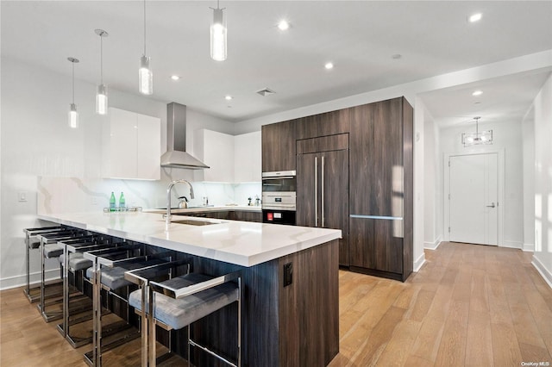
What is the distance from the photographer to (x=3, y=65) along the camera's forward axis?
3.24m

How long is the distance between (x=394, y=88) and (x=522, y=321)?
10.6 ft

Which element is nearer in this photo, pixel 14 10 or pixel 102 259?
pixel 102 259

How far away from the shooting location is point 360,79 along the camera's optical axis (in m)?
3.89

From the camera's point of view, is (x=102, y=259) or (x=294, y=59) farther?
(x=294, y=59)

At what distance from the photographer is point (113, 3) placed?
90.1 inches

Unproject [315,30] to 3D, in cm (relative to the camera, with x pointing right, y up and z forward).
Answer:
(39, 152, 269)

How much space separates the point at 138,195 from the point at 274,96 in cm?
281

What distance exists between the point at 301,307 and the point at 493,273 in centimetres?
380

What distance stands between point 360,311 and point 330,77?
2.99 m

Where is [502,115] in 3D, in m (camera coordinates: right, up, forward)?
(4.42, 1.34, 5.28)

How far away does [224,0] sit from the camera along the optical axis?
7.41 feet

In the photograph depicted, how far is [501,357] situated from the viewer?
1.91 m

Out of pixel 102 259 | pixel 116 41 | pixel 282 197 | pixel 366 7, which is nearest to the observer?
pixel 102 259

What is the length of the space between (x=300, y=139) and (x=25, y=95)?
3701 mm

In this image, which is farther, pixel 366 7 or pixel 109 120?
pixel 109 120

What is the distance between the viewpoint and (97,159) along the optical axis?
399 centimetres

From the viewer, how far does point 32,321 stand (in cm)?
246

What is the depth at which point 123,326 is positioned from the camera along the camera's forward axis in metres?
2.35

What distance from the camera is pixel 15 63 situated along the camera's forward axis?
332cm

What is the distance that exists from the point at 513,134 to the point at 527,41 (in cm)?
363

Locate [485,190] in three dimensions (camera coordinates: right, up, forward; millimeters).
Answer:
(4602, -161, 5945)

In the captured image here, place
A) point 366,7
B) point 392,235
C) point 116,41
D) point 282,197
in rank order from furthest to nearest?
point 282,197 > point 392,235 > point 116,41 > point 366,7
